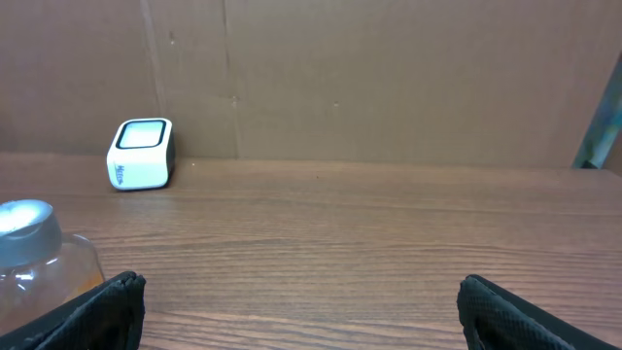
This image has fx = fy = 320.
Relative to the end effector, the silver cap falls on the left.
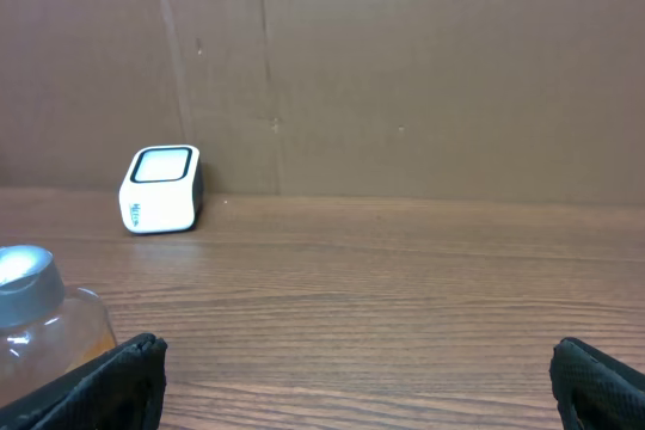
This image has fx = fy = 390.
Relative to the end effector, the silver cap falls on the left.
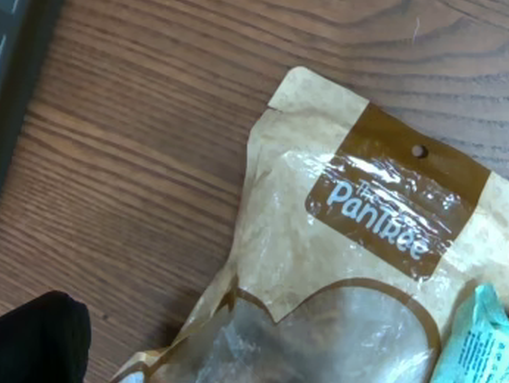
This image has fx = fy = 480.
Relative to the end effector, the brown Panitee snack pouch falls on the right.
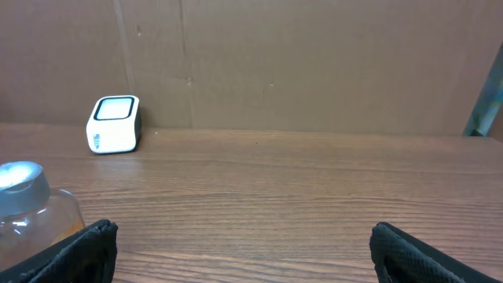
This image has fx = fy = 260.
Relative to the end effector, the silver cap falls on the left.
